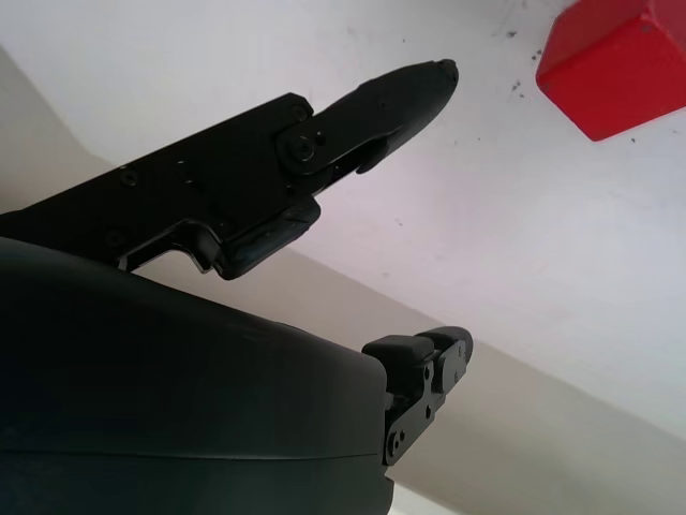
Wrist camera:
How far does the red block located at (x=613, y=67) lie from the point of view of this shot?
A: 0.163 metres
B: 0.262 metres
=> A: 0.163 metres
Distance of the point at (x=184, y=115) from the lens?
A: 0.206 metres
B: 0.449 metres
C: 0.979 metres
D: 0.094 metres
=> B: 0.449 metres
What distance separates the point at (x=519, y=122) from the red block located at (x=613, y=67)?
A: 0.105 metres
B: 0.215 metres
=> A: 0.105 metres
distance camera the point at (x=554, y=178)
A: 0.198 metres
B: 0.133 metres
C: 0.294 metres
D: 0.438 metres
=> C: 0.294 metres
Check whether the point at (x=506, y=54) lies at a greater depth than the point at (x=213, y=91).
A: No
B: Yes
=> A: No
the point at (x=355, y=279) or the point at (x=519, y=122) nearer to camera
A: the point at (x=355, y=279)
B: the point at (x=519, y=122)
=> B: the point at (x=519, y=122)
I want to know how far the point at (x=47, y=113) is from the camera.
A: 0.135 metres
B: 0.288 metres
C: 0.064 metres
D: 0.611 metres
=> D: 0.611 metres
